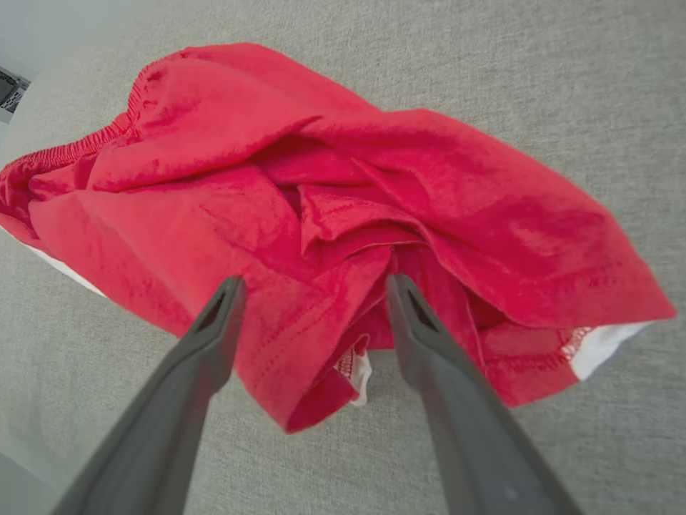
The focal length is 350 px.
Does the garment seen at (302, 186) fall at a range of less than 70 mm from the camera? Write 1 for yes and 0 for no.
0
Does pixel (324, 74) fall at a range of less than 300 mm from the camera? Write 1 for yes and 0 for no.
1
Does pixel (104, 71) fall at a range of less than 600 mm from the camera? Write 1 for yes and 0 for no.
1
